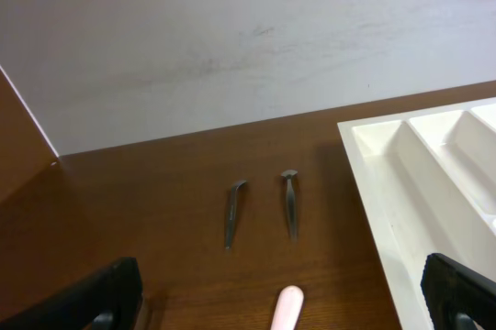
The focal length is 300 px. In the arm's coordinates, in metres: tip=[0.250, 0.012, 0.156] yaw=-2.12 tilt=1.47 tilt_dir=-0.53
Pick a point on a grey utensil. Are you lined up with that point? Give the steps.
Grey utensil: pixel (287, 174)
Spot straight below the gripper: below the image
Error right in the image ~ -0.024 m
Error up in the image ~ 0.296 m
Image right, in the arm's axes = (cos(yaw), sin(yaw)) = (cos(-2.12), sin(-2.12)) = (-0.522, -0.853)
Image up, in the arm's axes = (-sin(yaw), cos(yaw)) = (0.853, -0.522)
Move = error right * image right + error up * image up = -0.024 * (-0.522, -0.853) + 0.296 * (0.853, -0.522) = (0.265, -0.134) m
Goal = tip + move = (0.250, 0.012) + (0.265, -0.134) = (0.515, -0.122) m
Distance to move = sqrt(0.265**2 + (-0.134)**2) = 0.297 m
Lined up (within 0.02 m)? 0.297 >= 0.02, so no
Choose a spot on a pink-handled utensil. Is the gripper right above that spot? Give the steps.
Pink-handled utensil: pixel (289, 302)
Spot straight below the gripper: below the image
Error right in the image ~ -0.023 m
Error up in the image ~ 0.093 m
Image right, in the arm's axes = (cos(yaw), sin(yaw)) = (cos(-2.12), sin(-2.12)) = (-0.522, -0.853)
Image up, in the arm's axes = (-sin(yaw), cos(yaw)) = (0.853, -0.522)
Move = error right * image right + error up * image up = -0.023 * (-0.522, -0.853) + 0.093 * (0.853, -0.522) = (0.091, -0.029) m
Goal = tip + move = (0.250, 0.012) + (0.091, -0.029) = (0.341, -0.017) m
Distance to move = sqrt(0.091**2 + (-0.029)**2) = 0.096 m
Lined up (within 0.02 m)? 0.096 >= 0.02, so no
